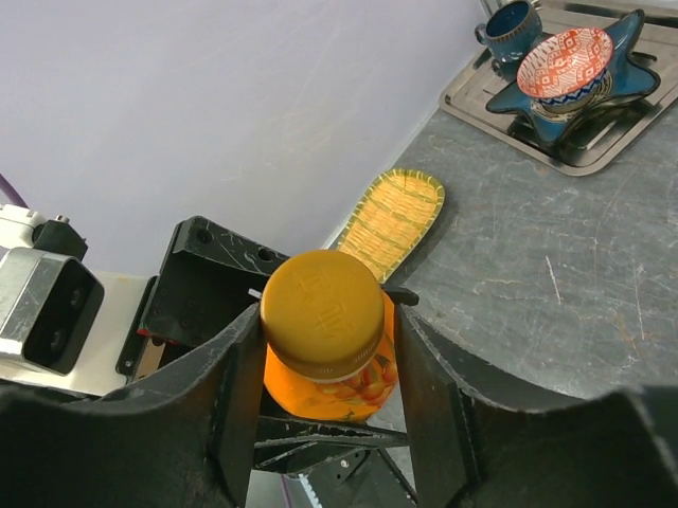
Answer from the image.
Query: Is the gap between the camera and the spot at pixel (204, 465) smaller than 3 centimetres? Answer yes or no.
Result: no
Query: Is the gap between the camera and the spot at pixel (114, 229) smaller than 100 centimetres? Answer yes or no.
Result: yes
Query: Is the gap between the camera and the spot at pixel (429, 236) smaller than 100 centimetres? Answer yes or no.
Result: yes
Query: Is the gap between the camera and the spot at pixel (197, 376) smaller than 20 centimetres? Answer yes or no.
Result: yes
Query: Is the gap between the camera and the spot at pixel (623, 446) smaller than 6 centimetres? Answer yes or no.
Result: yes
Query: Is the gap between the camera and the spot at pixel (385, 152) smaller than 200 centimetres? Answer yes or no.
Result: yes
